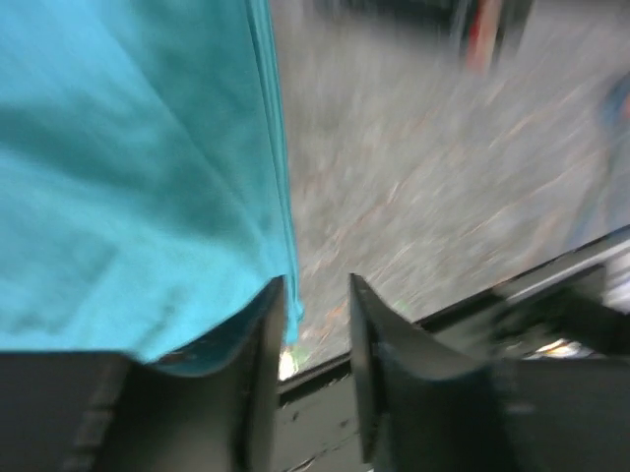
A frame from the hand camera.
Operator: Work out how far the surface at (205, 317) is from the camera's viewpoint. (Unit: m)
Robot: 0.256 metres.
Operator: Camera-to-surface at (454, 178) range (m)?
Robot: 0.332 metres.
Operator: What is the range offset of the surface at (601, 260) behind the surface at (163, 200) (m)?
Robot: 0.252 metres.
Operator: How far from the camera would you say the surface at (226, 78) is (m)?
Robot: 0.226 metres.
